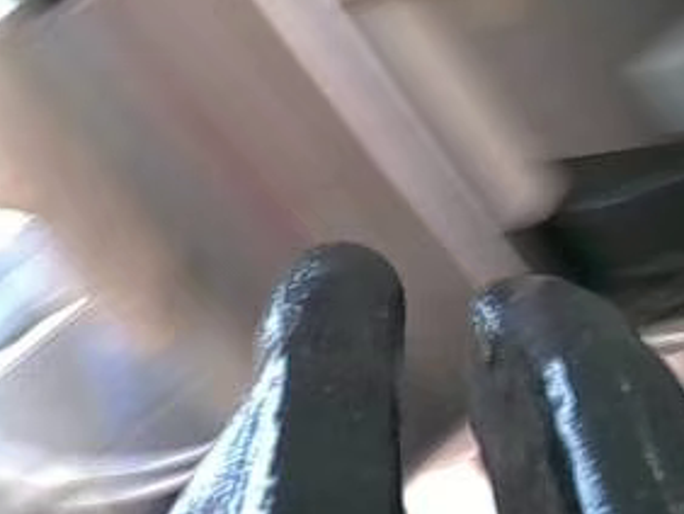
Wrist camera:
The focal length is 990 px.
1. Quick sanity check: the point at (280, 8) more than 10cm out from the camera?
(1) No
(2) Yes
2
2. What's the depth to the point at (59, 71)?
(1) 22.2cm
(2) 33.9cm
2
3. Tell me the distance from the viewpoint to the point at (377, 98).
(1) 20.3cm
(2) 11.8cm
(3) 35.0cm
3
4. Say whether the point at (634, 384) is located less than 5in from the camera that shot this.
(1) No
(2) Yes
2
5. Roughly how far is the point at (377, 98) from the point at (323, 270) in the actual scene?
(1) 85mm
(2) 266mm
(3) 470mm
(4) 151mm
2
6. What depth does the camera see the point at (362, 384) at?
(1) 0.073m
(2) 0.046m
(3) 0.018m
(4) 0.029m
1
